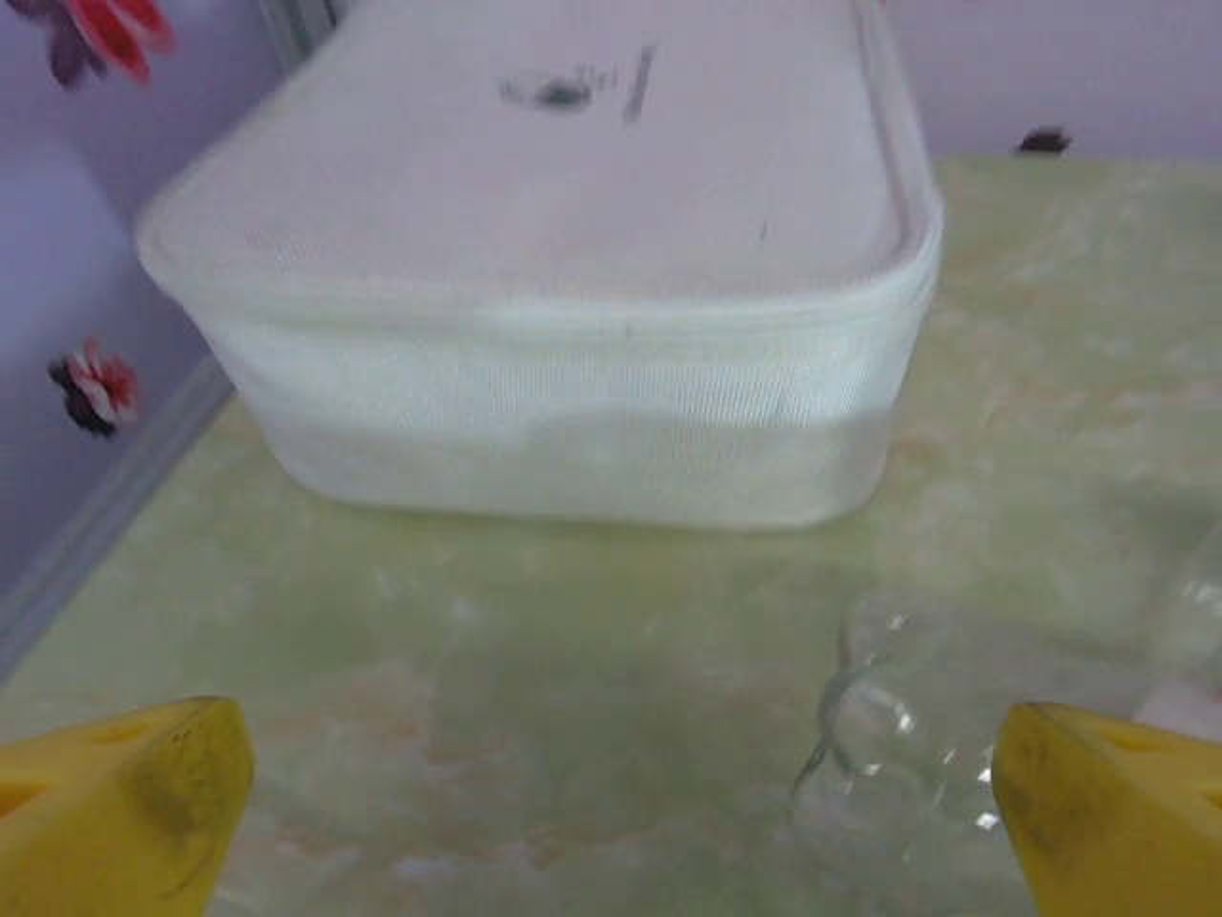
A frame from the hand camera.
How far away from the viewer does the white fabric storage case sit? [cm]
Approx. 18.7 centimetres.
